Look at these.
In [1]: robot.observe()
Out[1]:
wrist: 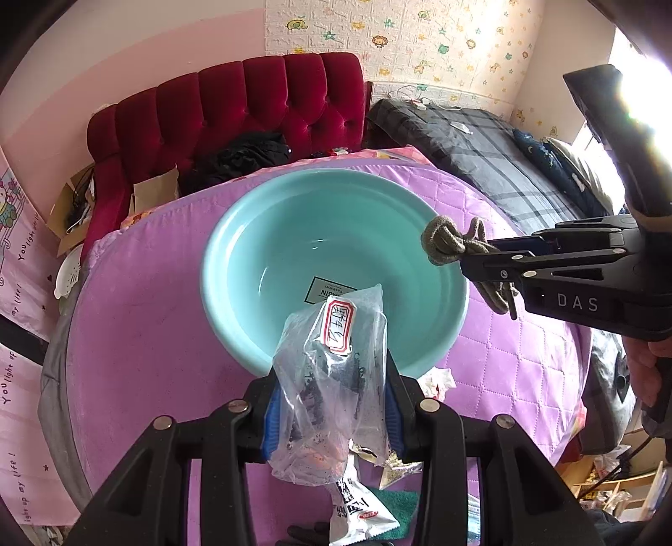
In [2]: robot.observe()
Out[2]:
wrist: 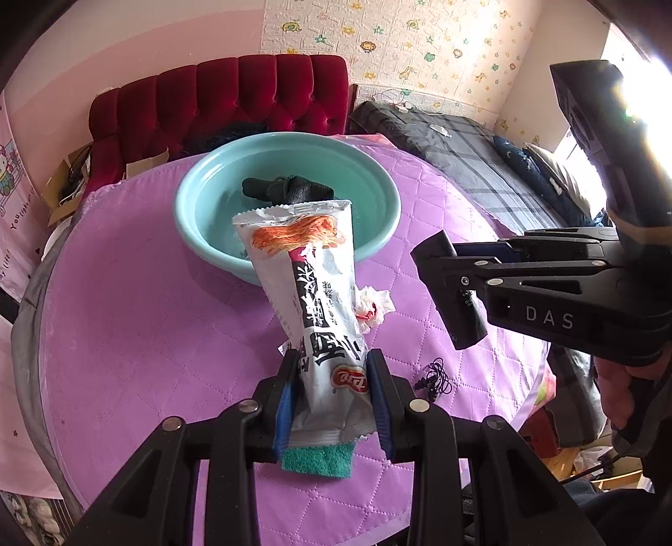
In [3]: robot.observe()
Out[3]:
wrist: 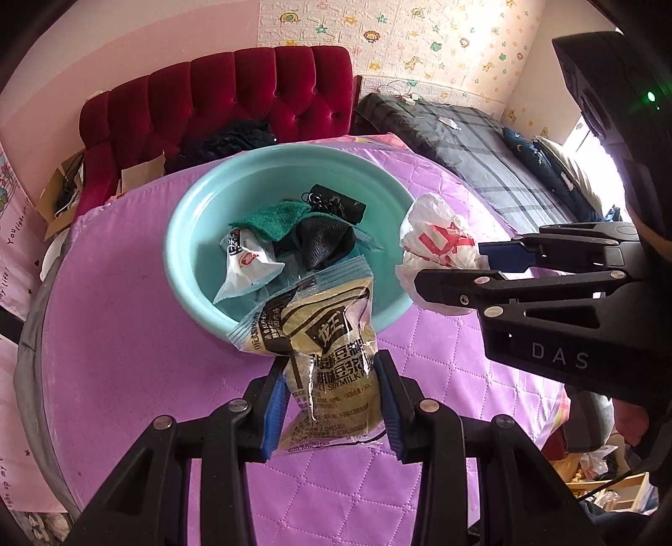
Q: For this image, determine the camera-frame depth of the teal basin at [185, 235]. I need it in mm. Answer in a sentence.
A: The teal basin at [185, 235] sits 233 mm from the camera.
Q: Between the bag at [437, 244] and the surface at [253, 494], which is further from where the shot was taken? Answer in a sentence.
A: Depth comparison of the surface at [253, 494] and the bag at [437, 244]: the farther is the surface at [253, 494].
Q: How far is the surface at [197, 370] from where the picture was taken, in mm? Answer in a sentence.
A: In this image, the depth of the surface at [197, 370] is roughly 247 mm.
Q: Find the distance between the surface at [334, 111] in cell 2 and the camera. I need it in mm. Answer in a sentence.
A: Measured from the camera, the surface at [334, 111] in cell 2 is 1053 mm away.
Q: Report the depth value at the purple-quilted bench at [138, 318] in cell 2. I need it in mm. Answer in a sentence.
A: The purple-quilted bench at [138, 318] in cell 2 sits 256 mm from the camera.
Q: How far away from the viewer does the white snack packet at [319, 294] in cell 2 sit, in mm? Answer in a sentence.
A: From where the picture was taken, the white snack packet at [319, 294] in cell 2 is about 109 mm away.
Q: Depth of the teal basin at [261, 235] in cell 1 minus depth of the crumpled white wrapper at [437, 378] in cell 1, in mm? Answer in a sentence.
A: The depth gap between the crumpled white wrapper at [437, 378] in cell 1 and the farther teal basin at [261, 235] in cell 1 is 56 mm.
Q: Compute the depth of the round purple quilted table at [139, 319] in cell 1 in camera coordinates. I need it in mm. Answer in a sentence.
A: The round purple quilted table at [139, 319] in cell 1 is at a depth of 282 mm.
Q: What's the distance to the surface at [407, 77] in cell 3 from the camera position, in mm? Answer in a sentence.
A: Along the camera's viewing axis, the surface at [407, 77] in cell 3 is 1079 mm out.
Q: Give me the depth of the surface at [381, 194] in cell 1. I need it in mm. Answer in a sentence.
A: The depth at the surface at [381, 194] in cell 1 is 308 mm.
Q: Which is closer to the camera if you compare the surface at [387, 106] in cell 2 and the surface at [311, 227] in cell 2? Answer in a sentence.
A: Between the surface at [387, 106] in cell 2 and the surface at [311, 227] in cell 2, the one closer to the camera is the surface at [311, 227] in cell 2.
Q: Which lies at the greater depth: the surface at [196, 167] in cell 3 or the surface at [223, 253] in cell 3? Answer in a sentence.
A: Out of the surface at [196, 167] in cell 3 and the surface at [223, 253] in cell 3, the one further from the camera is the surface at [196, 167] in cell 3.
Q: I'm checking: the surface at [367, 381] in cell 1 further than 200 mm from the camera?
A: no
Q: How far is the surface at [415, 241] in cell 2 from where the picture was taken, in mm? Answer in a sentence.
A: The photo places the surface at [415, 241] in cell 2 at a depth of 381 mm.
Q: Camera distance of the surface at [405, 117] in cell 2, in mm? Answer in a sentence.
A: The distance between the lens and the surface at [405, 117] in cell 2 is 1152 mm.
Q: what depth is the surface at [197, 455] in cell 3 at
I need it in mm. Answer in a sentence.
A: The distance from the camera to the surface at [197, 455] in cell 3 is 62 mm.
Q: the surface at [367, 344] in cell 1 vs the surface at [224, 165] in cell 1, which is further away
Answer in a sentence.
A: Of the surface at [367, 344] in cell 1 and the surface at [224, 165] in cell 1, the more distant from the viewpoint is the surface at [224, 165] in cell 1.
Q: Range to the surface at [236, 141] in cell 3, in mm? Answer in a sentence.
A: The surface at [236, 141] in cell 3 lies at roughly 777 mm from the camera.
